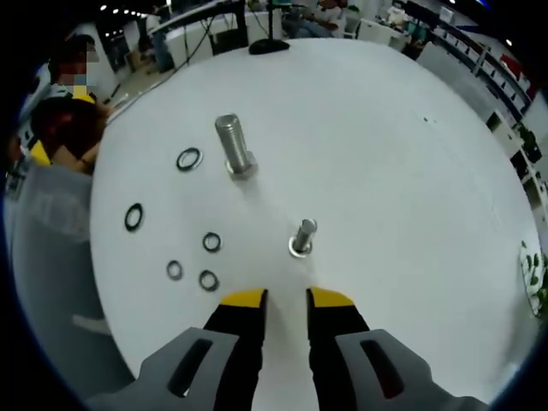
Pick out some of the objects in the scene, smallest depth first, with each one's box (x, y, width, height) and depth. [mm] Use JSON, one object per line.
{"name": "silver metal bolt", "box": [215, 114, 37, 61], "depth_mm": 120}
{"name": "silver metal bolt", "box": [289, 219, 29, 39], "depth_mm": 130}

